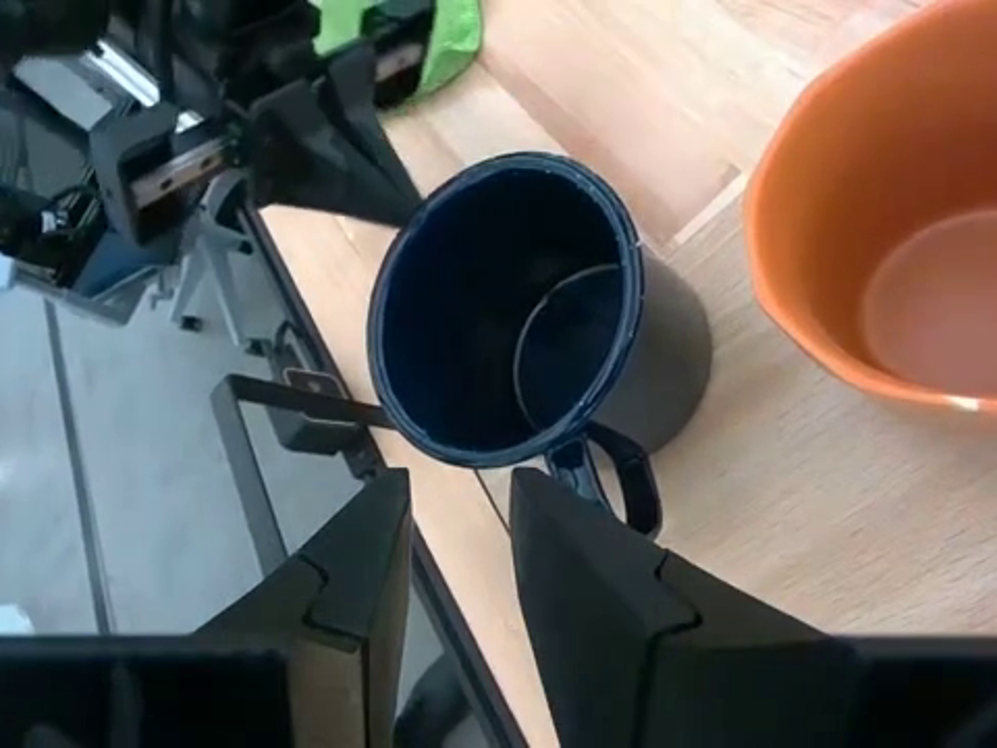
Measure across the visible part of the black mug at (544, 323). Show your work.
True size ≈ 12.2 cm
Opposite edges: (384, 266), (704, 381)
Size in the image = √((704 - 384)² + (381 - 266)²) = 340 px
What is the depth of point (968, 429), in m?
0.198
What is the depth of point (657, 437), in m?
0.242
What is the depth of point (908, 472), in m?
0.205
